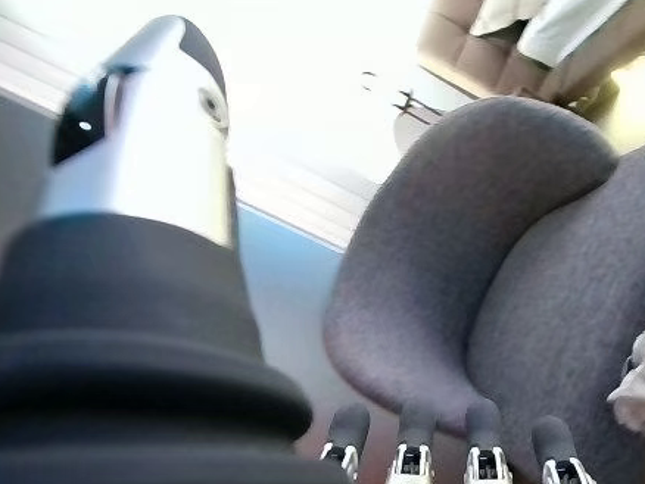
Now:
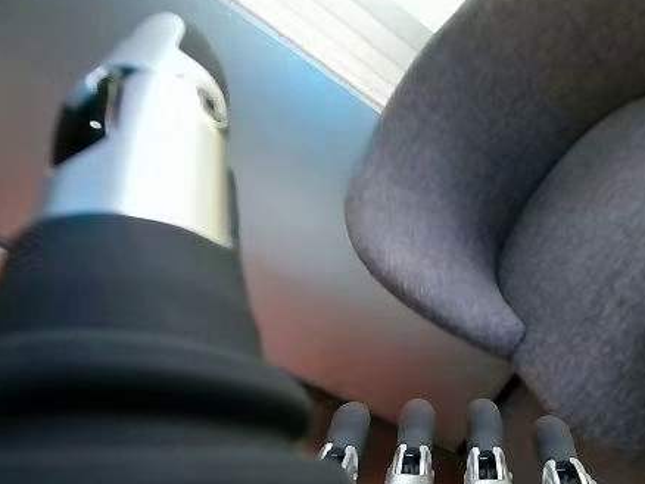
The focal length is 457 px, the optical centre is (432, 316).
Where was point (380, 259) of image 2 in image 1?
[361, 374]
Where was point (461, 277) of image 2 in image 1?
[435, 377]
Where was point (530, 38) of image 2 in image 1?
[455, 182]
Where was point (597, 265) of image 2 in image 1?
[545, 346]
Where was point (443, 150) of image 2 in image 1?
[401, 274]
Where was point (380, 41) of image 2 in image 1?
[334, 197]
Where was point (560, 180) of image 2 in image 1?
[503, 282]
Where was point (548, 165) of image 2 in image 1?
[492, 272]
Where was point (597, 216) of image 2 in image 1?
[537, 307]
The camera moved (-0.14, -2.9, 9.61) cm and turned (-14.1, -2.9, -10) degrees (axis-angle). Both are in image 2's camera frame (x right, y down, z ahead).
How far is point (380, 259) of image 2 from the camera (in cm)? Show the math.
In image 1: (361, 374)
Lens distortion: small
With the camera's turn undone = (361, 374) rotated by (14.1, 2.9, 10) degrees = (385, 250)
Disparity in y = 250 - 259 = -9 px, too small to triangulate
Depth ≈ 82.5 cm
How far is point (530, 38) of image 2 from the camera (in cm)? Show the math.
In image 1: (455, 182)
Lens distortion: too large to triangulate
Depth ≈ 89.9 cm
